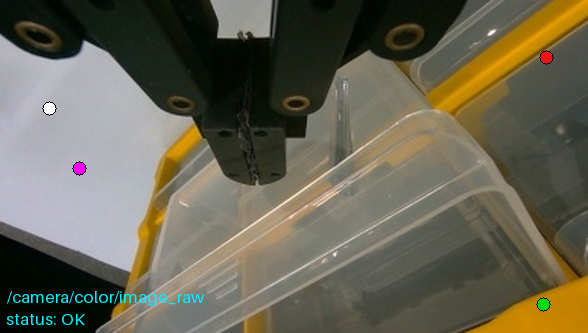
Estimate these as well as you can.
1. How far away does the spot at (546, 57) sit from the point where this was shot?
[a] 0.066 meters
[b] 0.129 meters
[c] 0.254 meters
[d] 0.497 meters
[b]
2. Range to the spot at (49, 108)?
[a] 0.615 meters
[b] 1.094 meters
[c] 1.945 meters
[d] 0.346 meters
[d]
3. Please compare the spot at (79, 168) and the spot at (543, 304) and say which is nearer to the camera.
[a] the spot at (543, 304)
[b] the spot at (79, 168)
[a]
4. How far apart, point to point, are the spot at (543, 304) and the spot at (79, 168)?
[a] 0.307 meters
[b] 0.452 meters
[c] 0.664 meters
[b]
